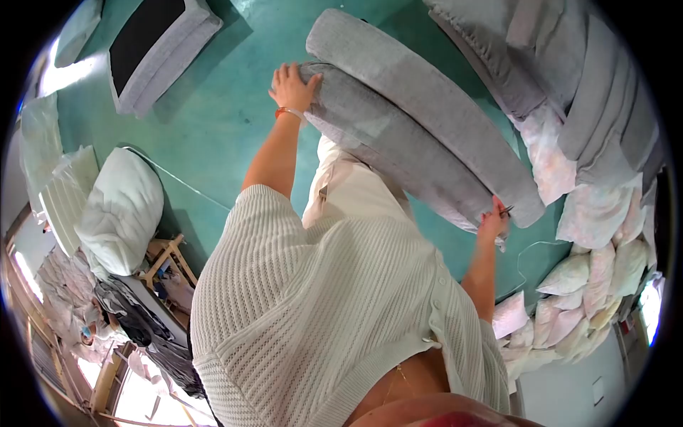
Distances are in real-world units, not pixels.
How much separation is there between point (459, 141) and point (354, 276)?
1.418ft

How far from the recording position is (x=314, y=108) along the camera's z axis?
0.451 m

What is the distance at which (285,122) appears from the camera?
36.1cm

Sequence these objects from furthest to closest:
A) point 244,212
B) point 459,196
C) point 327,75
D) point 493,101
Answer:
point 493,101
point 459,196
point 327,75
point 244,212

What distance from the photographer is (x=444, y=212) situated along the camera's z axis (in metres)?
0.599

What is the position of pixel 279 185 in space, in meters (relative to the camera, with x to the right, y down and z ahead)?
(-0.092, -0.058, 0.327)

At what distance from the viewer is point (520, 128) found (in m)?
0.858

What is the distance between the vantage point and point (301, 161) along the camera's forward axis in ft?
4.168

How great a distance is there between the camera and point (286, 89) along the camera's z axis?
15.56 inches

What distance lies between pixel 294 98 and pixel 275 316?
419 mm

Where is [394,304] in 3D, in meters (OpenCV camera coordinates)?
(0.051, 0.075, 0.188)

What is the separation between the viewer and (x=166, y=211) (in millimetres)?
1533

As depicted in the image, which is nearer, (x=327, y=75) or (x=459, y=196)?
(x=327, y=75)

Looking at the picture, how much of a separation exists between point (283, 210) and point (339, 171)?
28.6cm

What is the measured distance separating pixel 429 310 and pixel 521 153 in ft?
4.828

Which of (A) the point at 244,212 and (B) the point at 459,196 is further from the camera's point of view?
(B) the point at 459,196

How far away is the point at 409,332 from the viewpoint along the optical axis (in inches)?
6.94

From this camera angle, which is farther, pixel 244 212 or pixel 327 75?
pixel 327 75

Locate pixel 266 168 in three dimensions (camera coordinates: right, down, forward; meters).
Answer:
(-0.112, -0.085, 0.322)

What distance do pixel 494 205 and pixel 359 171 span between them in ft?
1.211

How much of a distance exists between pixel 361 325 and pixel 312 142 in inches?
46.14

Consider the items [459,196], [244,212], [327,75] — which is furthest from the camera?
[459,196]

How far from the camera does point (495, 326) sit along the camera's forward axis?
1.813m
